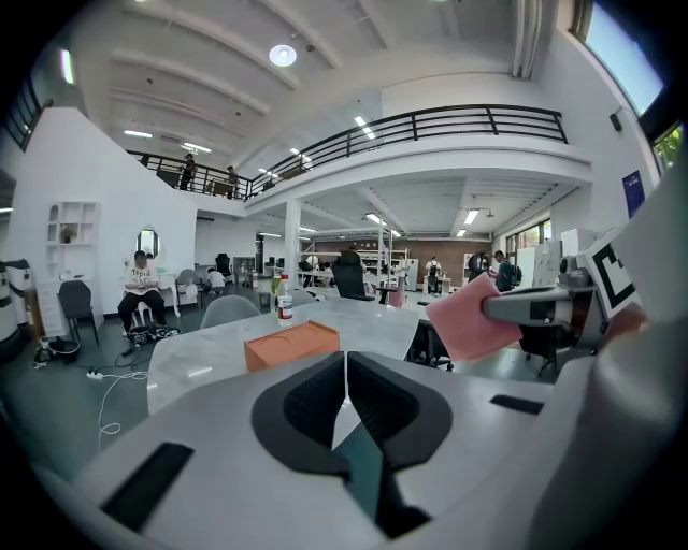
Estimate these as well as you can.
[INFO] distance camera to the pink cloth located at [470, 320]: 175 mm.
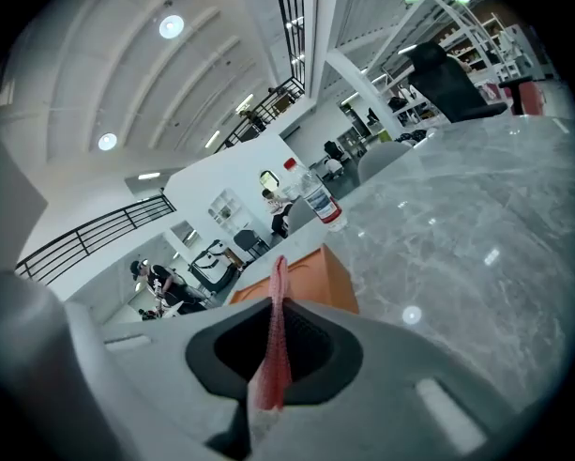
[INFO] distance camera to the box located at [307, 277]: 201 mm.
